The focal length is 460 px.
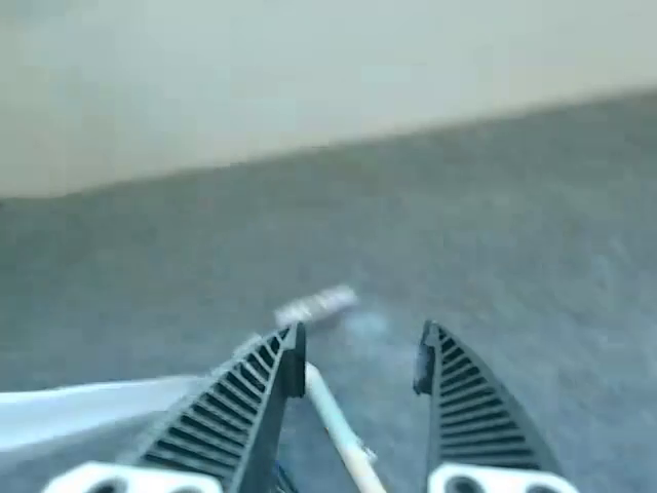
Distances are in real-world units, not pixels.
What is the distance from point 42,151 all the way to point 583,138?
615mm

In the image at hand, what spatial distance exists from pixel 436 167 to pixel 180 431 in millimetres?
370

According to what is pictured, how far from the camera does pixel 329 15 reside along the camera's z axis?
1.336ft

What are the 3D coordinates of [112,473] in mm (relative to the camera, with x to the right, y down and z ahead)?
(-35, 35, 72)

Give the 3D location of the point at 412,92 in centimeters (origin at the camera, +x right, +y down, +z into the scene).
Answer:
(6.9, -14.5, 43.7)

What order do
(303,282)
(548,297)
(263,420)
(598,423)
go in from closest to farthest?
1. (263,420)
2. (598,423)
3. (548,297)
4. (303,282)

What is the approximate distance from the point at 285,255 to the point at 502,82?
247 millimetres

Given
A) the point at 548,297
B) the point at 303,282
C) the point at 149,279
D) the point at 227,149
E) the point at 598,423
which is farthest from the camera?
the point at 227,149

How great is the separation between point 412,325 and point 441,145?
0.645 ft

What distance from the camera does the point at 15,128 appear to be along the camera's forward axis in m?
0.57

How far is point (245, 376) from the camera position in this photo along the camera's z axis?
0.360 ft

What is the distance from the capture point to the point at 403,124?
0.46 meters

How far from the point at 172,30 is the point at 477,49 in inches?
11.20

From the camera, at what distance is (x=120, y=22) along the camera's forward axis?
44.7 centimetres

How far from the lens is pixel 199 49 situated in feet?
1.49

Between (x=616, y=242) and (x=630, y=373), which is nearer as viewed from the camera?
(x=630, y=373)

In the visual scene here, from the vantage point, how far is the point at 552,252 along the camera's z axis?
329mm

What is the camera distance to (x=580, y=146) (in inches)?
15.30

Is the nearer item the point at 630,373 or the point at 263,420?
the point at 263,420

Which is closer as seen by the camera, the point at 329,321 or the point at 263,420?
the point at 263,420

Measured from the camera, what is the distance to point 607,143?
38.3 centimetres

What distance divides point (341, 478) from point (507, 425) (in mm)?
209

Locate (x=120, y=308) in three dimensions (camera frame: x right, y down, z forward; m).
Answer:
(-0.202, 0.057, 0.429)
